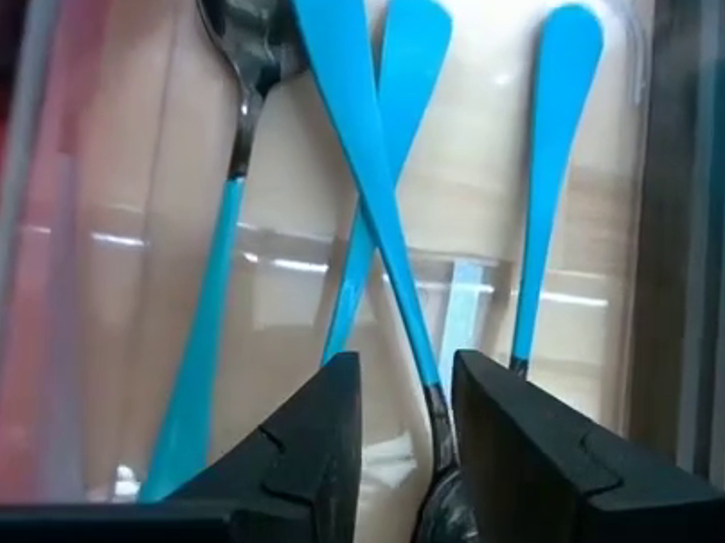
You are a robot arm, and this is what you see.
depth diff the blue-handled spoons at (366, 162) - the surface at (315, 398) ... 7.1 cm
depth reading for the surface at (234, 204) ... 15.4 cm
the blue-handled spoons at (366, 162) → the surface at (315, 398) length ... 8.5 cm
the surface at (177, 453)–the surface at (72, 17) distance ... 11.2 cm
distance to the surface at (177, 453) minus distance to the surface at (619, 459) ... 8.0 cm
